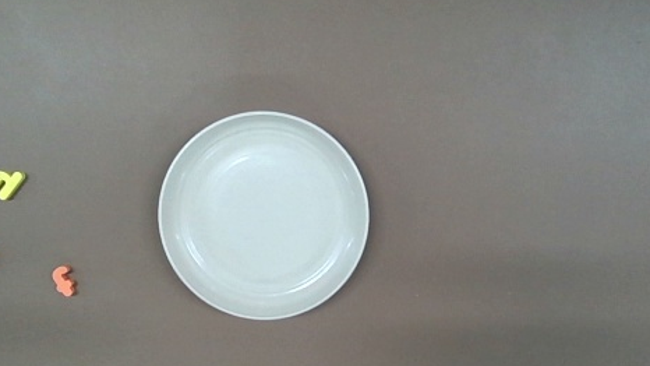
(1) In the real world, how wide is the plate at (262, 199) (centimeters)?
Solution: Best guess: 19.8 centimeters.
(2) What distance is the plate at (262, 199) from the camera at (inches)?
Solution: 20.7 inches from the camera.
